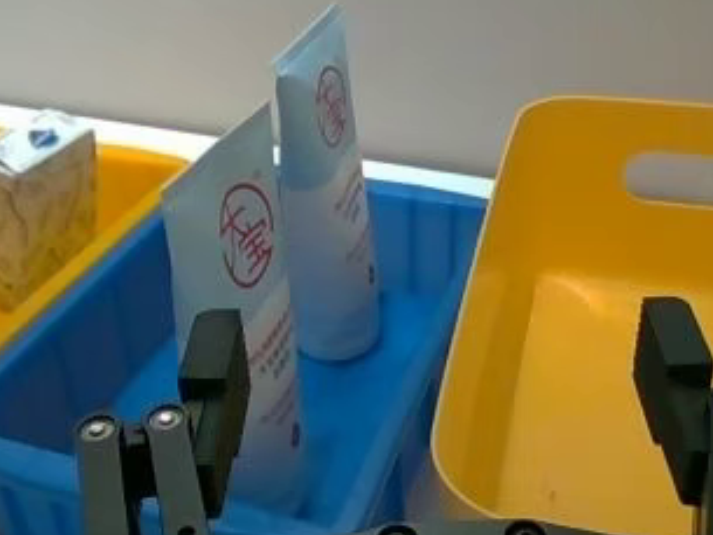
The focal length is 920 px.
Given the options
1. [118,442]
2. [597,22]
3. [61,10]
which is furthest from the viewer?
[61,10]

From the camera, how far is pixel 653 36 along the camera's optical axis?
0.57 m

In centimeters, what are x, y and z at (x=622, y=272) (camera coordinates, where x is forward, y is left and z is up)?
(48.7, -14.3, -0.2)

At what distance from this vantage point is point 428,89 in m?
0.64

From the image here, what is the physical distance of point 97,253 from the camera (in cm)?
44.6

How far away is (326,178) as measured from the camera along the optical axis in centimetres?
41.4

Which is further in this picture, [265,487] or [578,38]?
[578,38]

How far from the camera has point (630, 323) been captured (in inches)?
18.59

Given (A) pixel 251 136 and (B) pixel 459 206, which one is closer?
(A) pixel 251 136

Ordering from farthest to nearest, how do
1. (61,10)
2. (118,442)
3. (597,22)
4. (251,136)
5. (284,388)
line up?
(61,10)
(597,22)
(284,388)
(251,136)
(118,442)

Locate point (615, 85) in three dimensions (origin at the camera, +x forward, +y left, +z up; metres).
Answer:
(0.594, -0.171, 0.121)

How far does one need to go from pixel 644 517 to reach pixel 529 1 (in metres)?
0.34

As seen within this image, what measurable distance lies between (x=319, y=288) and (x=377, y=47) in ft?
0.83

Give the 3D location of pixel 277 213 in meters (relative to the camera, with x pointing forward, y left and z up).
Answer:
(0.341, 0.029, 0.020)

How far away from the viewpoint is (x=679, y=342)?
0.17 meters

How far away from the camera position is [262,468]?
1.182ft

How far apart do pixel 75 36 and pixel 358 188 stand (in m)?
0.38

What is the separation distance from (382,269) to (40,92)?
1.269 feet

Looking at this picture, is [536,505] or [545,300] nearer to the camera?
[536,505]

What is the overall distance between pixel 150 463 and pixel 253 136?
0.592 ft

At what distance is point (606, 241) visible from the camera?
0.48m

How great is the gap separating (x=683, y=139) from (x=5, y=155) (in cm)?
33.1

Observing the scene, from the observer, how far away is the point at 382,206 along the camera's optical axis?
49.3 centimetres
